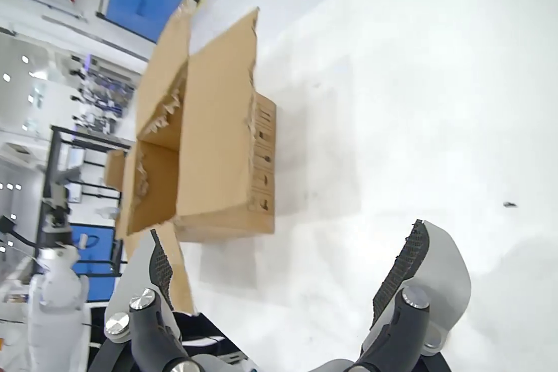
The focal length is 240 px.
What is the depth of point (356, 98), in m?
0.309
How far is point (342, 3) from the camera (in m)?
0.343
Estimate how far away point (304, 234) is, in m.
0.350
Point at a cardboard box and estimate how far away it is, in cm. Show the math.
Position in the image: (115, 160)
Endpoints: (112, 187), (115, 150)
Apparent span = √((115 − 112)² + (187 − 150)²) = 37 px
Real span ≈ 21.3 cm
Distance = focal length × real span / apparent span = 240 × 21.3 / 37 = 138.2 cm
